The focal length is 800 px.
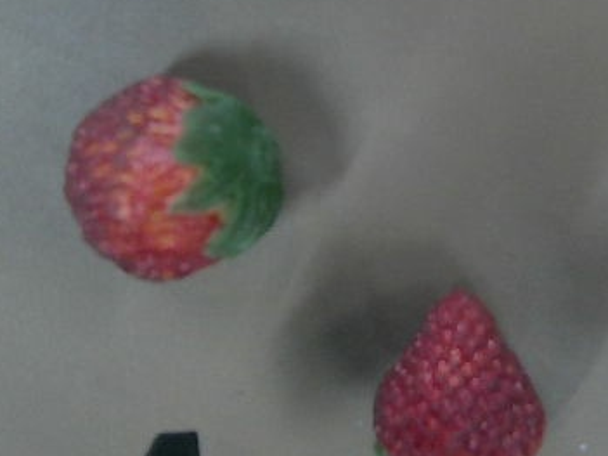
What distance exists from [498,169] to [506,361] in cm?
3.4

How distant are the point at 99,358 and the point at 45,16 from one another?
0.071 m

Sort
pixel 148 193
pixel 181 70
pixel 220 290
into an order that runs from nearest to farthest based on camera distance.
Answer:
1. pixel 148 193
2. pixel 181 70
3. pixel 220 290

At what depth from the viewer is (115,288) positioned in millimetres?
163

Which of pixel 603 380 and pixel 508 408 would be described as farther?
pixel 603 380

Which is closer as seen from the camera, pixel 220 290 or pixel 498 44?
pixel 498 44

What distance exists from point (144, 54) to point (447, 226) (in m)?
0.061

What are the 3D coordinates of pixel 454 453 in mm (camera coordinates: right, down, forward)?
(25, 38, 137)

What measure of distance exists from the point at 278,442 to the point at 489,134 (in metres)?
0.083

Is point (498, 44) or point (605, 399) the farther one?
point (605, 399)

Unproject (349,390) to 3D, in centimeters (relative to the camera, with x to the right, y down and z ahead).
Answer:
(0.9, 3.3, 16.8)

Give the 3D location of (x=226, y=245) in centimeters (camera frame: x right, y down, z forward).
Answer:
(-1.2, 0.3, 12.6)

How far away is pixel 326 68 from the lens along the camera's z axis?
13.5 cm

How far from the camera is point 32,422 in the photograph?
0.601 feet

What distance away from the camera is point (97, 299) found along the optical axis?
16.5cm

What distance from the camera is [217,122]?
12.2cm

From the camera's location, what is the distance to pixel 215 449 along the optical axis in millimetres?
180

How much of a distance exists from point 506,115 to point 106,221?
0.067m

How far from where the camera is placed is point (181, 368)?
171 millimetres

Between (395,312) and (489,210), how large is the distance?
0.028 meters

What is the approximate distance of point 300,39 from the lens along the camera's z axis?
0.437ft

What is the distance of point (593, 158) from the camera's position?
13.6cm

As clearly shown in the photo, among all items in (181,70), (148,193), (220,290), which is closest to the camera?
(148,193)
